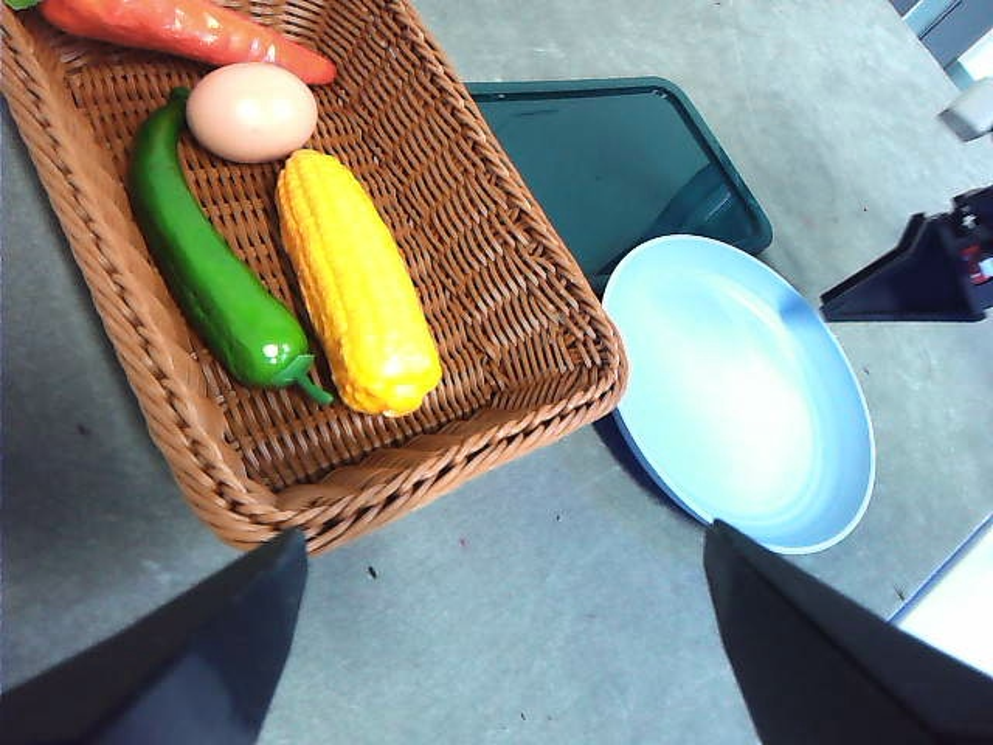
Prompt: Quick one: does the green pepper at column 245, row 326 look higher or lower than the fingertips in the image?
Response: In the image, the green pepper at column 245, row 326 appears higher than the fingertips.

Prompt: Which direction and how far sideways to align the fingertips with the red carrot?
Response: 14.0 centimeters to the left, more or less.

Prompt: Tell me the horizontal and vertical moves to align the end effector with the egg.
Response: The move is 11.6 centimeters to the left and 7.1 centimeters up.

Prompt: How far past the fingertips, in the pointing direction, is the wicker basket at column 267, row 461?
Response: Roughly 15.0 centimeters ahead of the tips.

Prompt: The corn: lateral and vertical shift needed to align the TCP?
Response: Correction is 6.1 centimeters to the left and 0.0 centimeters up.

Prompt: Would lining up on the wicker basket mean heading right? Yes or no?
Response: No

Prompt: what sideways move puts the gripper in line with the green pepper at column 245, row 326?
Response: That's 10.3 centimeters to the left.

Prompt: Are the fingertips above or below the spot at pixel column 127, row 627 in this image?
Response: In the image, the fingertips are above the spot at pixel column 127, row 627.

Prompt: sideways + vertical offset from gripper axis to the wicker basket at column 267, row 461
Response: To center the wicker basket at column 267, row 461 on the tool axis, the gripper moves 9.8 centimeters to the left and 6.3 centimeters down.

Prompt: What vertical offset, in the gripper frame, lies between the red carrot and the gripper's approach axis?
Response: Approximately 10.4 centimeters up.

